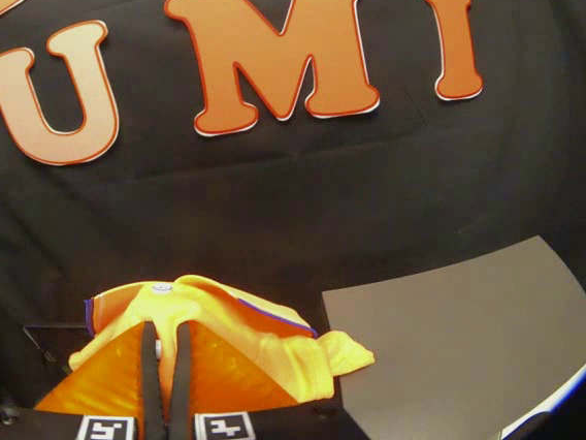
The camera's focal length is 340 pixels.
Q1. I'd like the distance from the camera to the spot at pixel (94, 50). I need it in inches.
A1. 19 in

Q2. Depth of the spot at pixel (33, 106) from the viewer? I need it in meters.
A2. 0.52 m

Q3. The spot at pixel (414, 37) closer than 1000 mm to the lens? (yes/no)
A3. Yes

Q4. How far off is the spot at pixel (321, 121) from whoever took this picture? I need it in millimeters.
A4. 655 mm

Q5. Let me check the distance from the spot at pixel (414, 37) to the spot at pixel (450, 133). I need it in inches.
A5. 10 in

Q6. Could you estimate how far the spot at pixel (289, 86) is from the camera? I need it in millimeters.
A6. 601 mm

